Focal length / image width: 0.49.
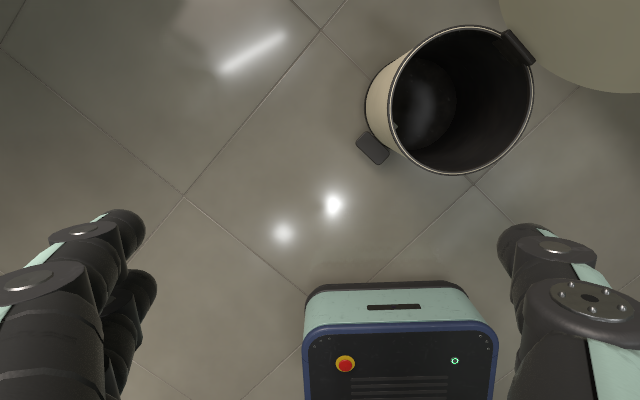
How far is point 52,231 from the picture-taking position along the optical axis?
3.289 ft

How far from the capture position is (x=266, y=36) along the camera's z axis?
846mm

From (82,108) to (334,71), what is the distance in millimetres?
703

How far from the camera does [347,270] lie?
3.369 feet

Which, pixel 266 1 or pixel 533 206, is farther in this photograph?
pixel 533 206

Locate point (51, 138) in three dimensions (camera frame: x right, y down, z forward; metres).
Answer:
(-0.763, -0.175, 0.925)

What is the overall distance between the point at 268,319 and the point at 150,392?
0.535 m

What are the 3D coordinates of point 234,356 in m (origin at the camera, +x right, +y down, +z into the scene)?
(-0.295, 0.539, 1.121)

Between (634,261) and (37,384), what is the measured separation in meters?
1.405

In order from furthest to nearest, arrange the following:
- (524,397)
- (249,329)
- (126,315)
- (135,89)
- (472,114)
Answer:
(249,329), (135,89), (472,114), (126,315), (524,397)

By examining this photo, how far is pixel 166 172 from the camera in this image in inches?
37.33

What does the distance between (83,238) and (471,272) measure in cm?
109.0

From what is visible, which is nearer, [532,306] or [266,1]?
[532,306]

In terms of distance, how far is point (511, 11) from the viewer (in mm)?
479

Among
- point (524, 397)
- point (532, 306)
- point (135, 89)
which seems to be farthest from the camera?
point (135, 89)

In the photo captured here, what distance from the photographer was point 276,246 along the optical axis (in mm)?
1007

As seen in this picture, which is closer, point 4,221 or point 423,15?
point 423,15

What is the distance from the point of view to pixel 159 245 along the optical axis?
1.011 metres

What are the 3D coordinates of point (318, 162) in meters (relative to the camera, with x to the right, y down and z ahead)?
(-0.004, -0.108, 0.934)

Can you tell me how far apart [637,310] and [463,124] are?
2.615ft

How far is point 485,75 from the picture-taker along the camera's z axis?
673 mm

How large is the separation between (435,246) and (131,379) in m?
1.146

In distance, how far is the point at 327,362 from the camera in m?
0.808
